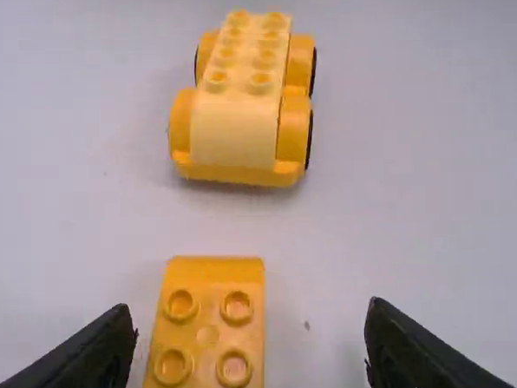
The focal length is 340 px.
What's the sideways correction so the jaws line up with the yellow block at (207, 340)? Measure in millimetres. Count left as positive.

11

